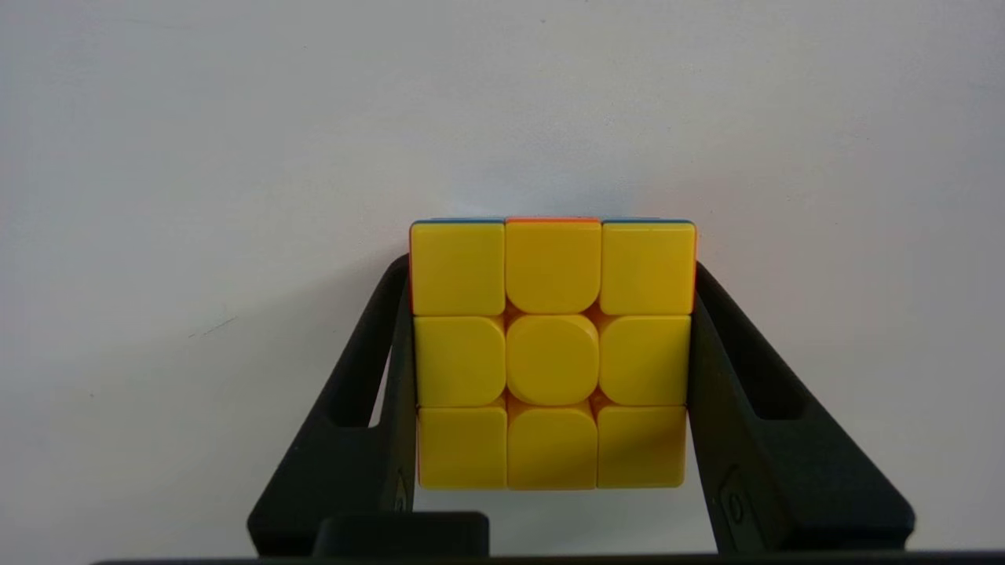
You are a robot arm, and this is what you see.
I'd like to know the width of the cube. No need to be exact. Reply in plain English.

The real width of the cube is roughly 2 centimeters.

